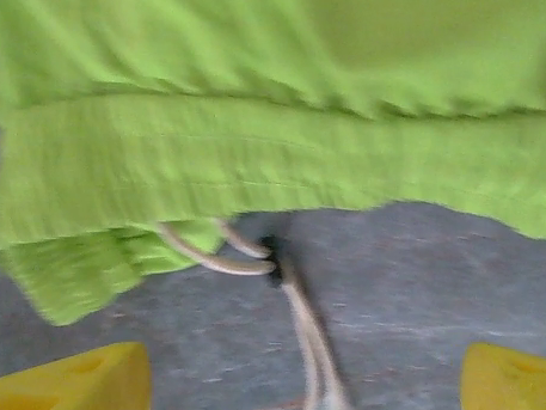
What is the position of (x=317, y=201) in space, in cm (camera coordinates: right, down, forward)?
(1.5, -0.1, 15.4)

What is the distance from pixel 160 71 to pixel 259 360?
164 mm

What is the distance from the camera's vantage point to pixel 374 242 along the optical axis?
198mm

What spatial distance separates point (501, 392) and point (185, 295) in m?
0.20

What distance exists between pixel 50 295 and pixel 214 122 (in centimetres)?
13.4

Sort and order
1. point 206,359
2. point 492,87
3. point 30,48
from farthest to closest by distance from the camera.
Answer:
point 206,359
point 30,48
point 492,87

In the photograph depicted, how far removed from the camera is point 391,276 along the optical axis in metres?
0.20

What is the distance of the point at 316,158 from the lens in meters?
0.14

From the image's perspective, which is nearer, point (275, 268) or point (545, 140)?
point (545, 140)

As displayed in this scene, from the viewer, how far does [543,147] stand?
0.401 feet

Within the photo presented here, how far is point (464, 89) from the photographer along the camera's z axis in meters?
0.12

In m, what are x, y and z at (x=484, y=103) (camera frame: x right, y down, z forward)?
(0.056, -0.027, 0.118)

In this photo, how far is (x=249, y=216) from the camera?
0.734 ft

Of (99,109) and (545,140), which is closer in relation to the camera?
(545,140)

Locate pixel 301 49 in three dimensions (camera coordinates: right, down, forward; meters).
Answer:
(0.008, -0.042, 0.124)

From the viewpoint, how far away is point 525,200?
0.13m

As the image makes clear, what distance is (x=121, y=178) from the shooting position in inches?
6.43

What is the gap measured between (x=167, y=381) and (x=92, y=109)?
0.19 metres

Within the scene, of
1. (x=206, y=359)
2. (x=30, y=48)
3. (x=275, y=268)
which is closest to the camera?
(x=30, y=48)

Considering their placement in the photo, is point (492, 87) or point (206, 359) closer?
point (492, 87)

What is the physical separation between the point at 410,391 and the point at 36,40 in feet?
0.68

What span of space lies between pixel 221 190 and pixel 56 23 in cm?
7.2

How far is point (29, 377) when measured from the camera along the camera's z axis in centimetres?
7.8
